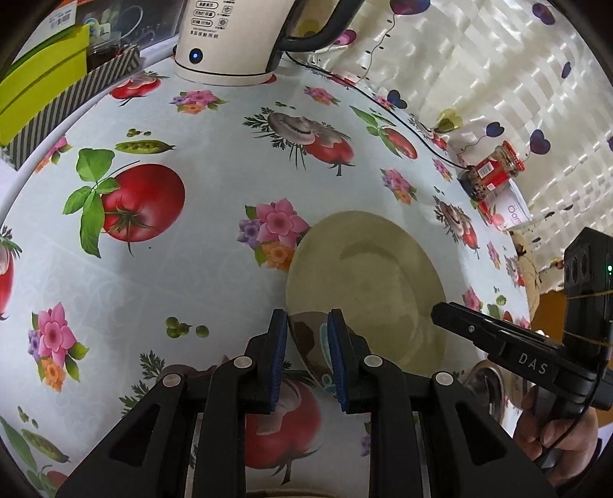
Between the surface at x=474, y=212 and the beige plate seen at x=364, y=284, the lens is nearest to the beige plate seen at x=364, y=284.
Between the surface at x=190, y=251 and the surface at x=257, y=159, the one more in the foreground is the surface at x=190, y=251.
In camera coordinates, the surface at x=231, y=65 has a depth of 7.6 in.
